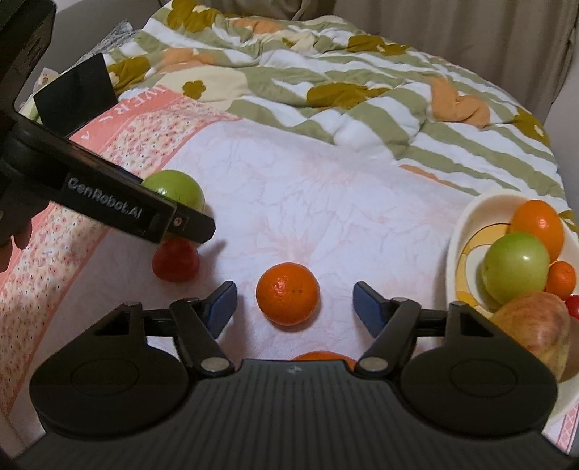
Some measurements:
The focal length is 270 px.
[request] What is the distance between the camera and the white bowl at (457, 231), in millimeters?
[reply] 160 mm
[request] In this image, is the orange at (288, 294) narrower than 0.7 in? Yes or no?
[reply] no
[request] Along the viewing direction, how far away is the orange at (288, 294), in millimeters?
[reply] 144 mm
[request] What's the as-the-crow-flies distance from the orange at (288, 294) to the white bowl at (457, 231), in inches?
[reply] 4.7 in
